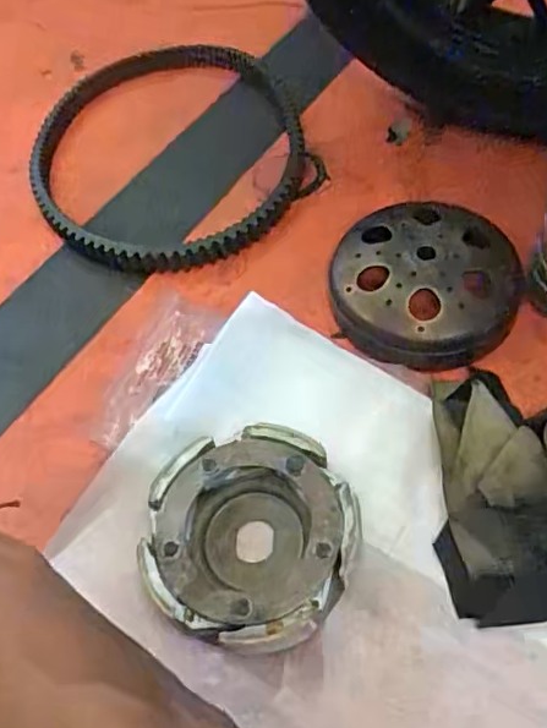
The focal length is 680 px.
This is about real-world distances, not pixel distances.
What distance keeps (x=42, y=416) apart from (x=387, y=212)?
1.107 feet

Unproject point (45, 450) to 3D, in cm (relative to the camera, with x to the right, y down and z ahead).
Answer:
(-17.7, 6.7, 54.4)

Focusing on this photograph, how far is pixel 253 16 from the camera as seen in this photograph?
3.332 ft

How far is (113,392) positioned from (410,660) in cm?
28.7

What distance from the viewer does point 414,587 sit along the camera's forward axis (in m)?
0.449

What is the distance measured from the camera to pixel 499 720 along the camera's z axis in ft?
1.340

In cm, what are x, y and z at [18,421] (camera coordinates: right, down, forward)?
(-20.5, 4.6, 56.3)

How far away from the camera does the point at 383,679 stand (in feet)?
1.409

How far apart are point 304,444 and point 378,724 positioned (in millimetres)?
174

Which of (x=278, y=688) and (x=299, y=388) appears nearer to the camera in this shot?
(x=278, y=688)

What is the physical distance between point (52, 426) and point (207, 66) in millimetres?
489

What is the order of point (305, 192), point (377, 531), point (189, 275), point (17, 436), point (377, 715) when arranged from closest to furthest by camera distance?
point (377, 715) < point (377, 531) < point (17, 436) < point (189, 275) < point (305, 192)

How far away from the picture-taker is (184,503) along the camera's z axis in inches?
18.52

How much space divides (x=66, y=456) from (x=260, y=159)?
357 mm

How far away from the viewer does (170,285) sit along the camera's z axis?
1.985 feet

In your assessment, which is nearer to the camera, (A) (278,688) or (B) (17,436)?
(A) (278,688)

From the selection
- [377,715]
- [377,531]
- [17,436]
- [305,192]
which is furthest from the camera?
[305,192]

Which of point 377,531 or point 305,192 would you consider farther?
point 305,192

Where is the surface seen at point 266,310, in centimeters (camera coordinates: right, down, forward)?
(-0.6, -4.1, 51.9)

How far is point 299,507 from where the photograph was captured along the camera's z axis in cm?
48.0

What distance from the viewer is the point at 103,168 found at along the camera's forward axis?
0.882 meters

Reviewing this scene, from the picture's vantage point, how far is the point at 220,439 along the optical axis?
494 mm

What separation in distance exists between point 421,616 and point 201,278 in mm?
328
